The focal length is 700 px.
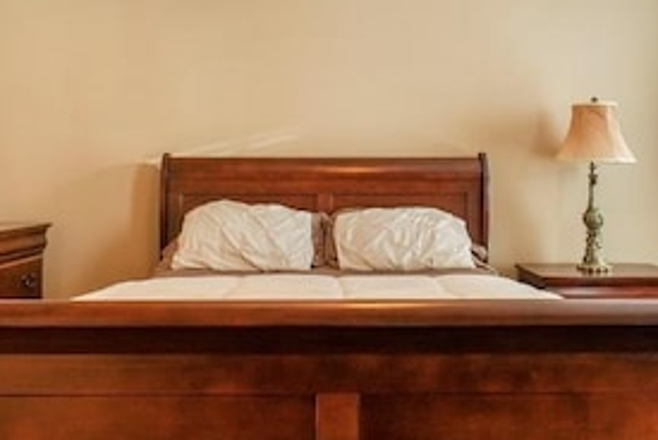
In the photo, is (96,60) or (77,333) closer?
(77,333)

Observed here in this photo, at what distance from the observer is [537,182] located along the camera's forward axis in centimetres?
382

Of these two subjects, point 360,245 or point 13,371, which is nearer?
point 13,371

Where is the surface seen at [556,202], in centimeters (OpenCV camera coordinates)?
(125, -10, 382)

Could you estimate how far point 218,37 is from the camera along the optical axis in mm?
3810

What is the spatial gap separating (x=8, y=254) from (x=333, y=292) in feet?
5.11

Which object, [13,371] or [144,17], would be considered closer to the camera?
[13,371]

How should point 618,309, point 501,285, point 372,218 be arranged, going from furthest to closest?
point 372,218
point 501,285
point 618,309

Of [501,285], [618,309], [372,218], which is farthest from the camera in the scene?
[372,218]

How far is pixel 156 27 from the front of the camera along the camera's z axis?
382 centimetres

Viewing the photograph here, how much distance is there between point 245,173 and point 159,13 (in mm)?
1000

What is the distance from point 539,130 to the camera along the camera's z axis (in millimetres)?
3811

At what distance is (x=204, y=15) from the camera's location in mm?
3808

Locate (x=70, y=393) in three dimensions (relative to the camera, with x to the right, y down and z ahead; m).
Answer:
(-0.52, 0.35, 1.46)

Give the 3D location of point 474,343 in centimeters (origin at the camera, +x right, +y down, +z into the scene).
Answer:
(30, 25, 145)

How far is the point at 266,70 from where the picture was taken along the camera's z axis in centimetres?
381

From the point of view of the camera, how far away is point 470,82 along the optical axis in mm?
3803

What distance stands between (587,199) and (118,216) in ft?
8.37

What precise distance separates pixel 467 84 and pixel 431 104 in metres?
0.22

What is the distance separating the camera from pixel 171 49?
3820 mm

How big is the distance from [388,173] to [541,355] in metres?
2.30

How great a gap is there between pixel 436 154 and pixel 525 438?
8.24 ft

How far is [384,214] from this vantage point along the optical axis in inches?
136
